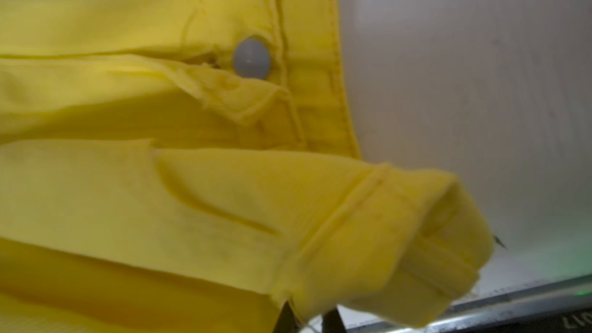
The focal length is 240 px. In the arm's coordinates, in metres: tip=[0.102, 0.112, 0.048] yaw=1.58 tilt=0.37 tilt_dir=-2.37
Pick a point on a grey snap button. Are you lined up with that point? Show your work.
Grey snap button: pixel (251, 58)
Spot straight below the gripper: (323, 261)
Gap right in the picture ≈ -0.031 m
Gap up in the picture ≈ 0.092 m
Picture right, in the arm's axes = (cos(yaw), sin(yaw)) = (cos(1.58), sin(1.58)) = (-0.009, 1.000)
Picture up, in the arm's axes = (-sin(yaw), cos(yaw)) = (-1.000, -0.009)
Move = gap right × picture right + gap up × picture up = -0.031 × (-0.009, 1.000) + 0.092 × (-1.000, -0.009) = (-0.092, -0.032) m
New position = tip + move = (0.102, 0.112) + (-0.092, -0.032) = (0.010, 0.080) m
Distance to move = √((-0.092)² + (-0.032)²) = 0.097 m
Lined up (within 0.02 m)? 0.097 ≥ 0.02, so no
